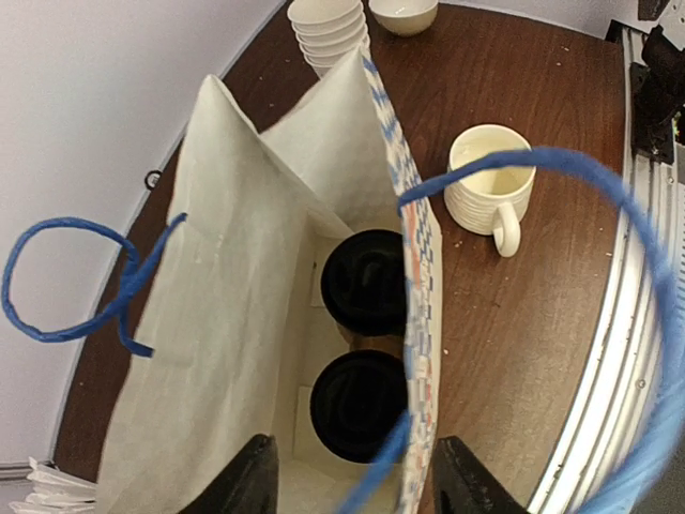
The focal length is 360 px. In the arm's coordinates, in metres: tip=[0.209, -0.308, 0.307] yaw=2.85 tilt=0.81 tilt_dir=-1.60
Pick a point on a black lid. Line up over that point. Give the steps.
Black lid: at (358, 402)
Where the gripper would land: (425, 409)
Error right in the image ≈ -0.041 m
Error up in the image ≈ 0.012 m
Image right, in the arm's axes = (cos(yaw), sin(yaw)) = (cos(2.85), sin(2.85)) = (-0.958, 0.287)
Image up, in the arm's axes = (-sin(yaw), cos(yaw)) = (-0.287, -0.958)
Move = error right × image right + error up × image up = -0.041 × (-0.958, 0.287) + 0.012 × (-0.287, -0.958) = (0.036, -0.023) m
Goal = tip + move = (0.209, -0.308) + (0.036, -0.023) = (0.245, -0.331) m
Distance to move = √(0.036² + (-0.023)²) = 0.043 m
Already lined up (within 0.02 m)? 0.043 ≥ 0.02, so no
